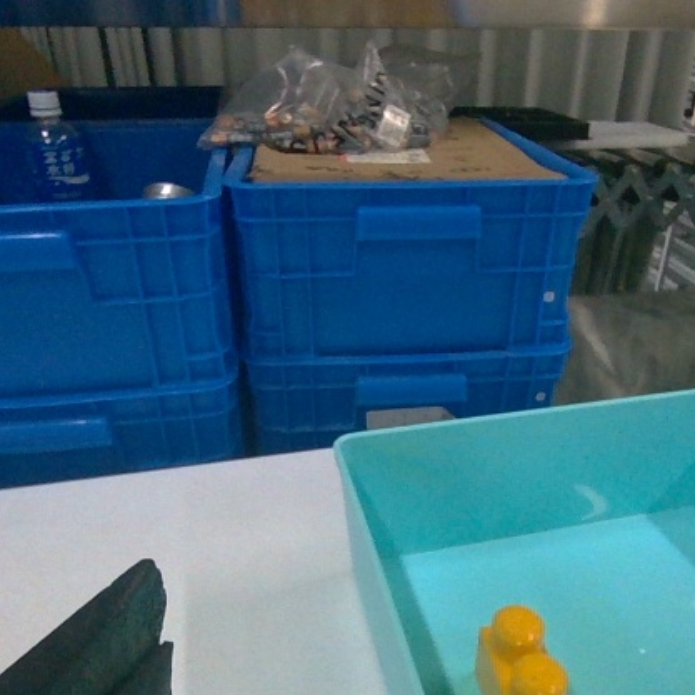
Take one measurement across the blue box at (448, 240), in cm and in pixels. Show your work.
Physical size: about 29.9 cm
Edge pixels: (241, 261), (578, 228)
Size in the image = sqrt((578 - 241)^2 + (261 - 228)^2) = 339 px
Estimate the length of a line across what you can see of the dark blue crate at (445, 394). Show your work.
Physical size: about 29.8 cm
Edge pixels: (253, 407), (554, 388)
Size in the image = sqrt((554 - 253)^2 + (407 - 388)^2) = 302 px
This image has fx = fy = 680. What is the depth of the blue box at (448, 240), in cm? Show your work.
Distance = focal length * physical size / size in the image = 680 * 29.9 / 339 = 60.0 cm
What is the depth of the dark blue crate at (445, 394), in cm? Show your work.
Distance = focal length * physical size / size in the image = 680 * 29.8 / 302 = 67.1 cm
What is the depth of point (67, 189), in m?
0.772
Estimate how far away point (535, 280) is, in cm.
61.9
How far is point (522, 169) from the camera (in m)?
0.663
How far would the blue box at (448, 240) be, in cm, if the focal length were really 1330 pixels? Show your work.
Distance = focal length * physical size / size in the image = 1330 * 29.9 / 339 = 117.3 cm
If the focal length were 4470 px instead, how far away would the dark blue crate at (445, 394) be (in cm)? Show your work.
Distance = focal length * physical size / size in the image = 4470 * 29.8 / 302 = 441.1 cm
